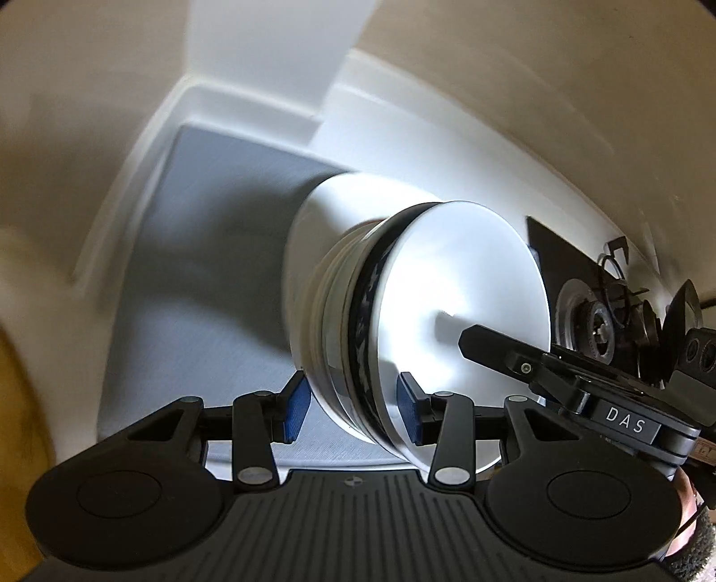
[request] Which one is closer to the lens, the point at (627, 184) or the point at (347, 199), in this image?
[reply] the point at (347, 199)
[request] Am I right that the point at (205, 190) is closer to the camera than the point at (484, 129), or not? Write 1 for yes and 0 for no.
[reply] 1
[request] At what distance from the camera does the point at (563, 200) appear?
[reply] 0.536 m
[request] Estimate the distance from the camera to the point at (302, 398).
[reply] 0.119 m
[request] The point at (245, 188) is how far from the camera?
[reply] 0.297 m
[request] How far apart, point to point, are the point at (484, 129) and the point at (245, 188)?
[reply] 0.367 m
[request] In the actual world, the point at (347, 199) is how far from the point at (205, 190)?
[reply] 0.136 m
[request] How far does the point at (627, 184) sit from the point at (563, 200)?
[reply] 0.147 m
